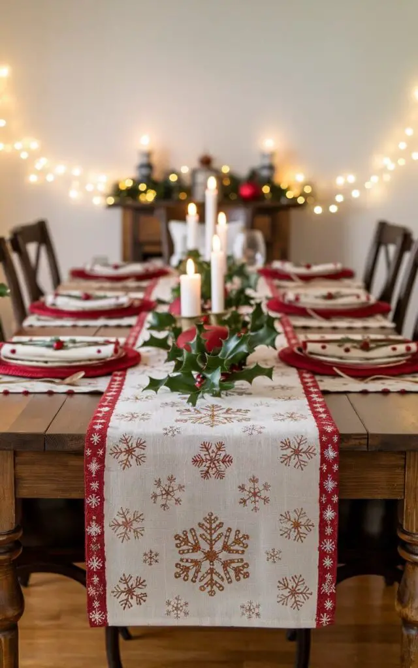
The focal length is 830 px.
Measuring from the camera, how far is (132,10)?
426 centimetres

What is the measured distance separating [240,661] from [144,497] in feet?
2.51

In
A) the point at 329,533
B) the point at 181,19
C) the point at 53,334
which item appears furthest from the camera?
the point at 181,19

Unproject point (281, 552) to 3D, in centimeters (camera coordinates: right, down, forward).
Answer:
(12, 35, 133)

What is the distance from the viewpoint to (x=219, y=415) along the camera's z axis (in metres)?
1.37

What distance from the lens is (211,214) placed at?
220 cm

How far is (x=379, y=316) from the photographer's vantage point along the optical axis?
2354 mm

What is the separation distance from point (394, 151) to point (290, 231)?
2.25 ft

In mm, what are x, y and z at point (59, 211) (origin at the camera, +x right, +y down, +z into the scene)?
(-806, -661, 4508)

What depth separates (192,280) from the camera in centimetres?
152

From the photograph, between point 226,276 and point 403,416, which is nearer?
point 403,416

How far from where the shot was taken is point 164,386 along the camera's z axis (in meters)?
1.53

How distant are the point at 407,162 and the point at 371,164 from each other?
198 millimetres

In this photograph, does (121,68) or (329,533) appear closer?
(329,533)

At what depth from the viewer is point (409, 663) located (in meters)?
1.37

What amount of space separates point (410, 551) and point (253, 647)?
0.72 m

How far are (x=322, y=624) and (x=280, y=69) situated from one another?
352 cm

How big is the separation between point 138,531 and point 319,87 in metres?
3.50

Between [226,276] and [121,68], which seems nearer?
[226,276]

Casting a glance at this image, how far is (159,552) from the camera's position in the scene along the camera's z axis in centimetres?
133

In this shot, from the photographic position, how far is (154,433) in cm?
130

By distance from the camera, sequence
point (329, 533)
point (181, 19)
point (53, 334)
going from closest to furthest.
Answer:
1. point (329, 533)
2. point (53, 334)
3. point (181, 19)

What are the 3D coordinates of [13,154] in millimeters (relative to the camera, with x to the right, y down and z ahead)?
(-1031, -948, 4398)
